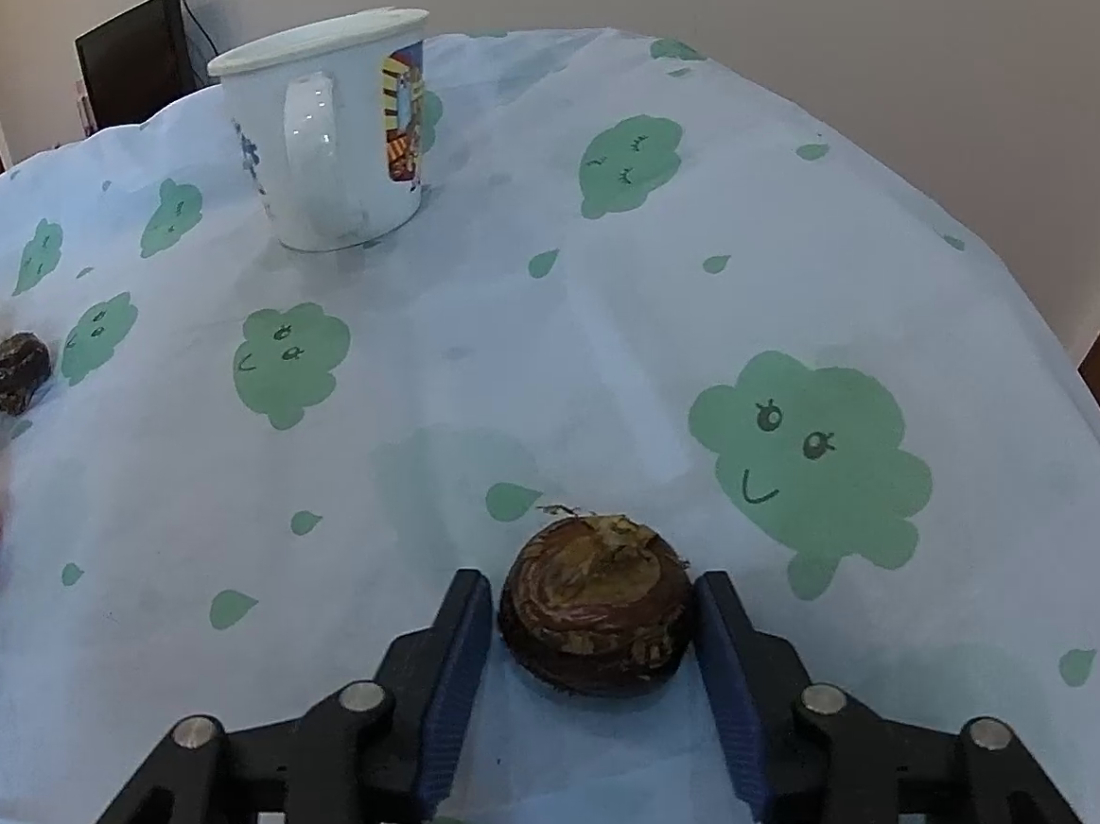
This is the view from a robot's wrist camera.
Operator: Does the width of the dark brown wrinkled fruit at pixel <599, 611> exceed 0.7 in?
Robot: yes
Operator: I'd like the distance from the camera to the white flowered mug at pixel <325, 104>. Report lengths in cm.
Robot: Estimated at 16.1 cm.
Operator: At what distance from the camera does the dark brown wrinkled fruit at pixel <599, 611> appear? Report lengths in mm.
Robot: That's 102 mm.
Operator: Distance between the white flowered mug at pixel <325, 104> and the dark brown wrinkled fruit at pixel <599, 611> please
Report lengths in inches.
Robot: approx 7.2 in
